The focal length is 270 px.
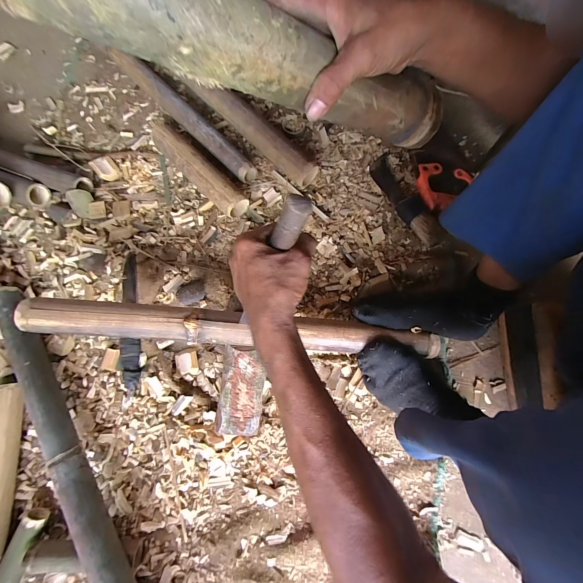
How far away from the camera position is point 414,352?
0.466m

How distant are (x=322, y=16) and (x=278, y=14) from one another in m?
0.042

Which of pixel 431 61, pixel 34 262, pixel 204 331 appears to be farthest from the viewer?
pixel 34 262

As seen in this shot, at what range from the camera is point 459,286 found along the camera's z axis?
0.517 metres

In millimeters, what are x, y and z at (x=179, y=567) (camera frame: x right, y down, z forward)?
(-177, 437, 432)

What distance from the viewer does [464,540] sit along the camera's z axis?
440 mm

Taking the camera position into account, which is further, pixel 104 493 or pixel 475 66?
pixel 104 493

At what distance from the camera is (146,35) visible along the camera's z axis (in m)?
0.191

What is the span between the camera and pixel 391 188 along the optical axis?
0.603m

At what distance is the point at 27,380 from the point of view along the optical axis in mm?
447

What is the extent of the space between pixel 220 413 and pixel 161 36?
0.447 meters

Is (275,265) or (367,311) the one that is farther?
(367,311)

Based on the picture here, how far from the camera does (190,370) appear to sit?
503 millimetres

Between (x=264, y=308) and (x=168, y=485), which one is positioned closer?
(x=264, y=308)

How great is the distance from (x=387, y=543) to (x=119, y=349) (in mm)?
503

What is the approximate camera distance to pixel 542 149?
0.742 ft

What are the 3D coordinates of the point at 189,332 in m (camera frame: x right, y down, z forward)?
(-0.157, 0.064, 0.420)

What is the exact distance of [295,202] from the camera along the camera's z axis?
0.243 m

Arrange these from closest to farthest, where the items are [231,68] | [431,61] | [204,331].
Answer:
[231,68] → [431,61] → [204,331]

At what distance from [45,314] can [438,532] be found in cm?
69.1

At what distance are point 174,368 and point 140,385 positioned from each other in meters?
0.066

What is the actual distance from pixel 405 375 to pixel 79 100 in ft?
3.072

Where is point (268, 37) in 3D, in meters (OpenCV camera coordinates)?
(-0.018, -0.201, 0.216)
